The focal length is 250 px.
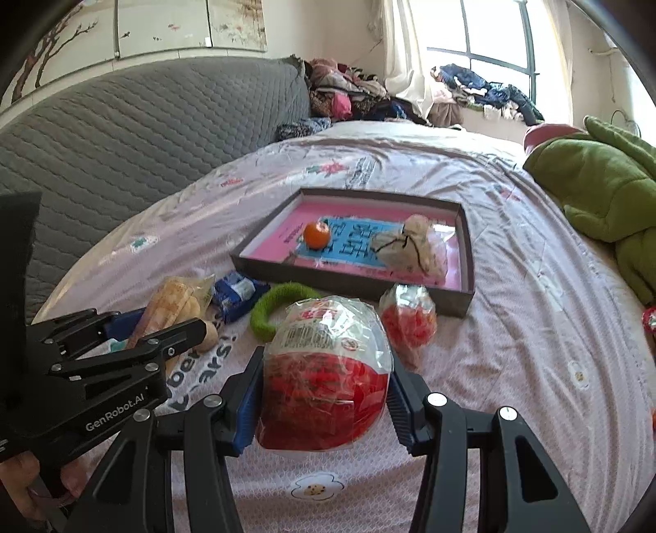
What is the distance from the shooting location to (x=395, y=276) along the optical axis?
29.4 cm

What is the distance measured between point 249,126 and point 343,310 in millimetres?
1266

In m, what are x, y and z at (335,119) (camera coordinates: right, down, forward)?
(0.072, -1.182, 1.495)

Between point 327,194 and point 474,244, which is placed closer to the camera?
point 474,244

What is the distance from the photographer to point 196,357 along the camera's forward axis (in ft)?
0.76

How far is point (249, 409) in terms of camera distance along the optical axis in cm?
7.6

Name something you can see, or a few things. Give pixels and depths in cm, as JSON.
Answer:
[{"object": "round red-and-white snack bag", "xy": [326, 369], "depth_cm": 7.9}]

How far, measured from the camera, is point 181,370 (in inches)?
8.54

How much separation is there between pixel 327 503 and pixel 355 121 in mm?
1978

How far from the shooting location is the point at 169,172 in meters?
0.69

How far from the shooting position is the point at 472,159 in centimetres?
61.3

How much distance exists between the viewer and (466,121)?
1.89 m

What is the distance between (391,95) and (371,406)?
2.42 meters

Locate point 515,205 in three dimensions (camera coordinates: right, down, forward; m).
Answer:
(0.407, -0.175, 0.404)

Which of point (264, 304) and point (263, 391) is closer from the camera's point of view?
point (263, 391)

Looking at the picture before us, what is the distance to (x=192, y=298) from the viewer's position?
0.16m

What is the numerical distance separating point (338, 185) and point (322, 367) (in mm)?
504
